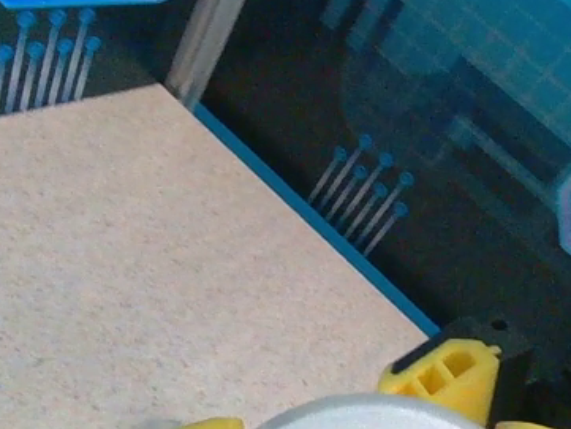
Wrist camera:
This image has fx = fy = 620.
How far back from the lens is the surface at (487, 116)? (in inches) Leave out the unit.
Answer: 27.2
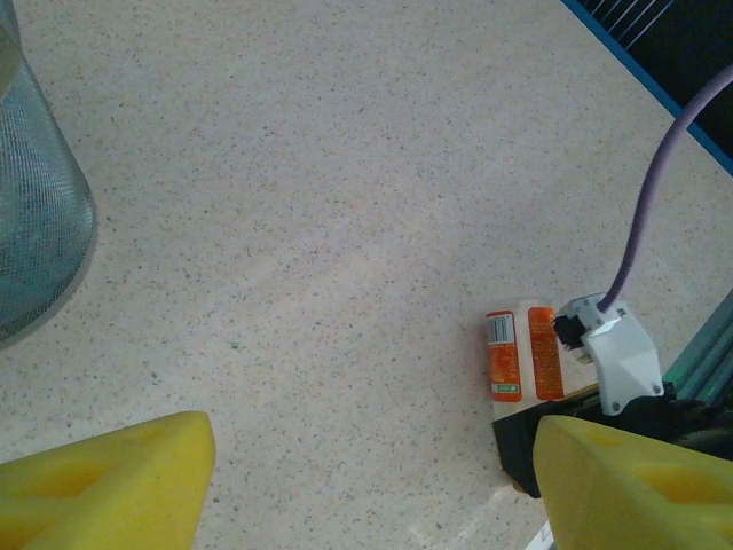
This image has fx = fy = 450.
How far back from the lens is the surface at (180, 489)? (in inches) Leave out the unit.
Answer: 3.1
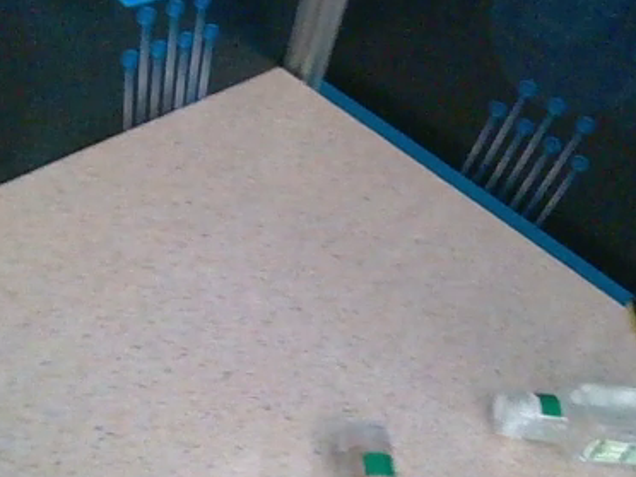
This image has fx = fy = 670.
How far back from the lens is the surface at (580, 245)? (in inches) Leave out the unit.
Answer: 30.7
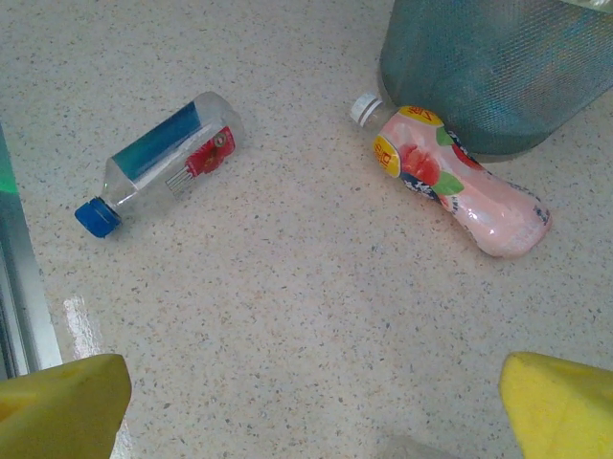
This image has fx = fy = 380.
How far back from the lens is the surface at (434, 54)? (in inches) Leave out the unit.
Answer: 12.5
